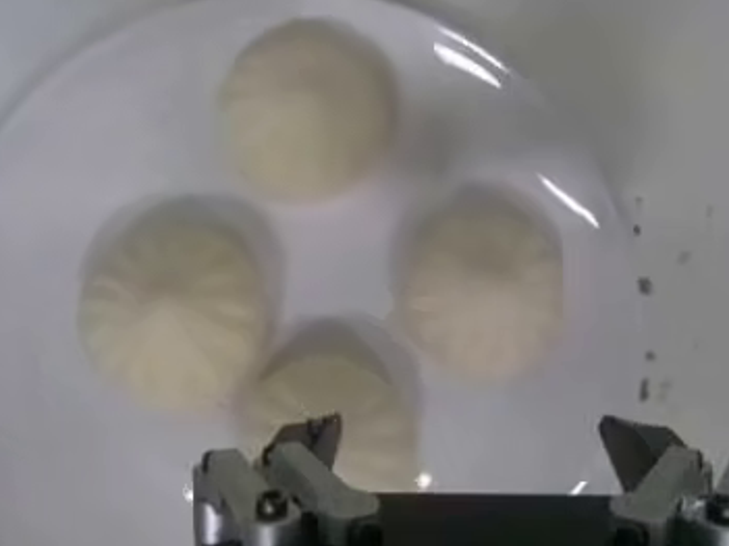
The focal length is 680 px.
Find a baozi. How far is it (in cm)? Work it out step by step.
Pixel: (480, 285)
Endpoints: (479, 187), (479, 378)
Size in pixels = 378 − 187 = 191 px
Actual size ≈ 9.5 cm
Depth = focal length × actual size ÷ size in pixels = 680 × 9.5 ÷ 191 = 33.8 cm
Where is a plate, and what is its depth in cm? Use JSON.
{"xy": [30, 434], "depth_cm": 28.9}
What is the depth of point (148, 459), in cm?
30.5
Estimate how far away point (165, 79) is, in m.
0.31
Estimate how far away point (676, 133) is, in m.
0.37
